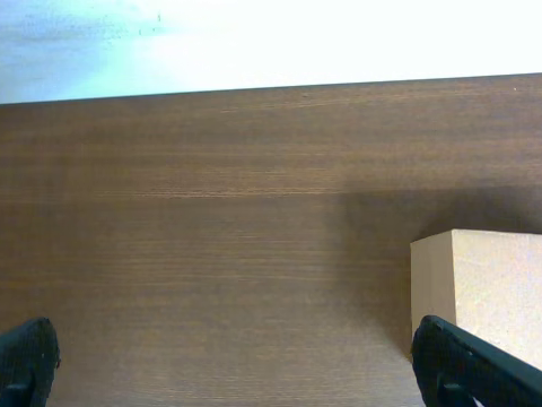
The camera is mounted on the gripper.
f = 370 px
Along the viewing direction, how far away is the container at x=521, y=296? 33.1 cm
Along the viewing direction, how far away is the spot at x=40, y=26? 35.4 cm
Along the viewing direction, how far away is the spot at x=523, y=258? 33.9 cm
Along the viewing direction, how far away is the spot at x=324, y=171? 46.6 cm
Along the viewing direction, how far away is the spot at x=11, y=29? 35.6 cm
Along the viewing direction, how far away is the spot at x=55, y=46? 38.5 cm
